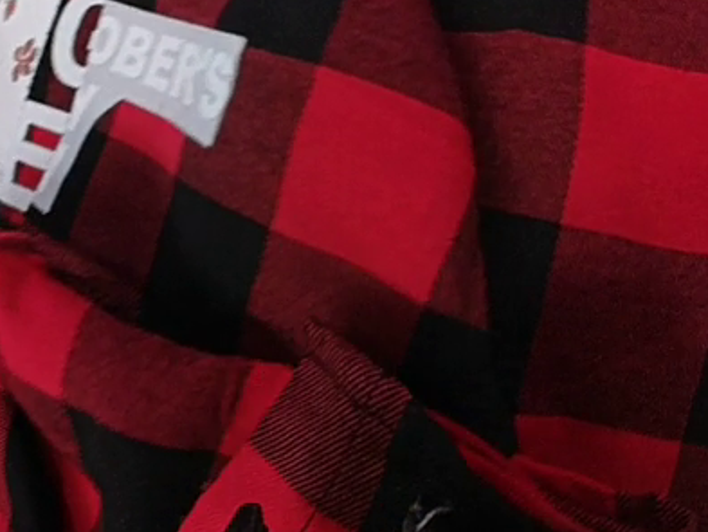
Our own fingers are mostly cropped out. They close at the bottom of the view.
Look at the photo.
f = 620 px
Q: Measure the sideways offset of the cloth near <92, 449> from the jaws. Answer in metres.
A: left by 0.054 metres
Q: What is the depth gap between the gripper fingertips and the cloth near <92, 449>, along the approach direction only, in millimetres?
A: 28 millimetres
